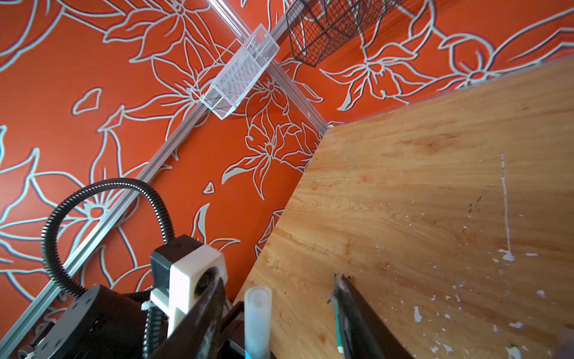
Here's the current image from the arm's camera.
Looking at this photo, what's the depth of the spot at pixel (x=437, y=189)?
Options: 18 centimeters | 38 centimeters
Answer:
38 centimeters
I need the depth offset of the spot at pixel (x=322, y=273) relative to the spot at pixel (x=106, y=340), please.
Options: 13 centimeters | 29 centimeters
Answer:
29 centimeters
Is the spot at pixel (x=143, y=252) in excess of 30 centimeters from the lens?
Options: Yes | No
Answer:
Yes
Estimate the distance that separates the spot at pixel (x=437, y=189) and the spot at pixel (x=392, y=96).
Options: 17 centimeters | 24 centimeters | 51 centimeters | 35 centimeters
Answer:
35 centimeters
